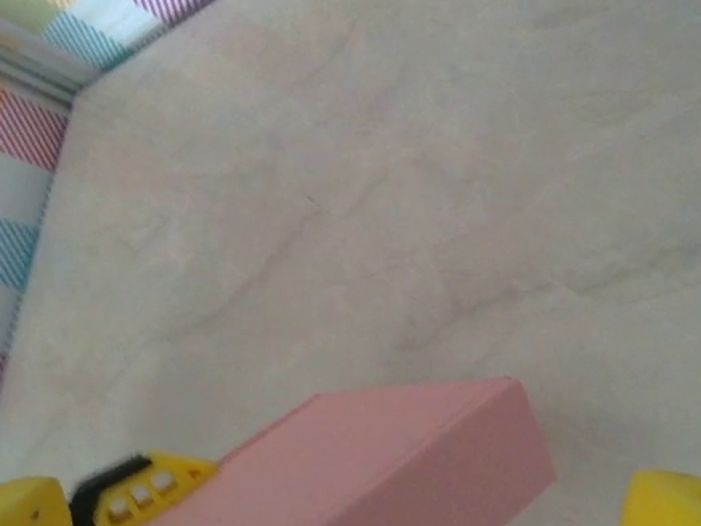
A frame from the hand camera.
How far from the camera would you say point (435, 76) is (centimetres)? 39.5
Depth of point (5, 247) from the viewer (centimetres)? 82.1
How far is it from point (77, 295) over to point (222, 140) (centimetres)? 25.8
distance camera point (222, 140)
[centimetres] 54.9
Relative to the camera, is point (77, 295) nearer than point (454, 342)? nope
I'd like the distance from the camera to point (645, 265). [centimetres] 27.4
